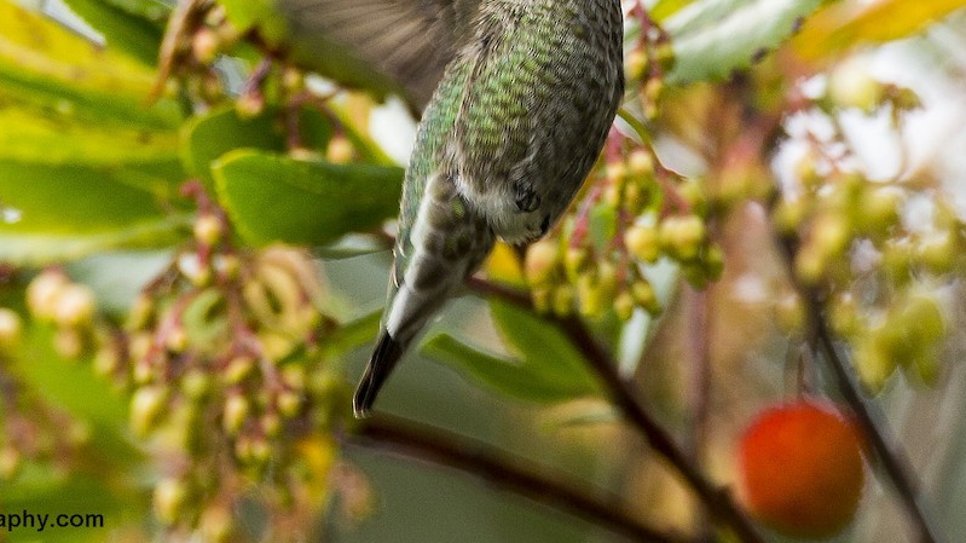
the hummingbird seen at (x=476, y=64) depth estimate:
34.7 cm
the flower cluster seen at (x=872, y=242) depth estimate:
34.8 cm
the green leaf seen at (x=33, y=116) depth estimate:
34.0 cm
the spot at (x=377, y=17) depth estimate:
34.0 cm
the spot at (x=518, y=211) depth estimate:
33.5 cm
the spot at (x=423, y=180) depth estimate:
34.5 cm
